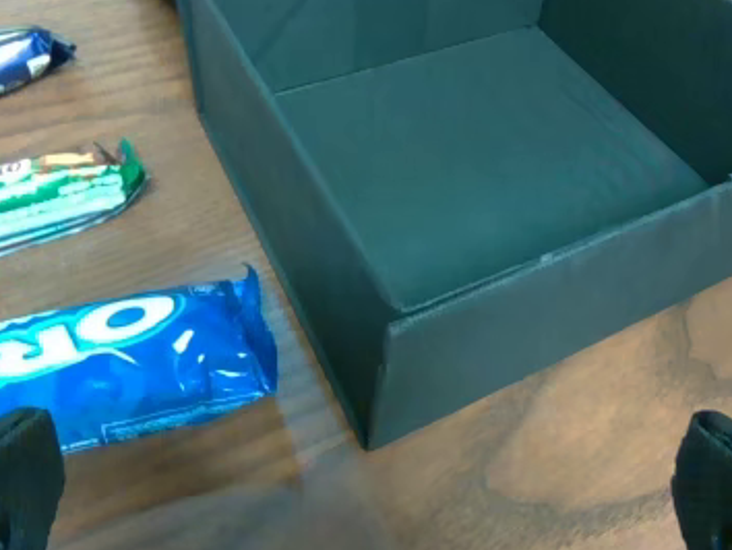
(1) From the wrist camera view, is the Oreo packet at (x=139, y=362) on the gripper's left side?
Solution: Yes.
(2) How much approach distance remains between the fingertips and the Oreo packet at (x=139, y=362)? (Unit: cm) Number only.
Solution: 8.6
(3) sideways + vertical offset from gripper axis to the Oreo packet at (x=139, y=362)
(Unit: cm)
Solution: left: 6.5 and down: 5.5
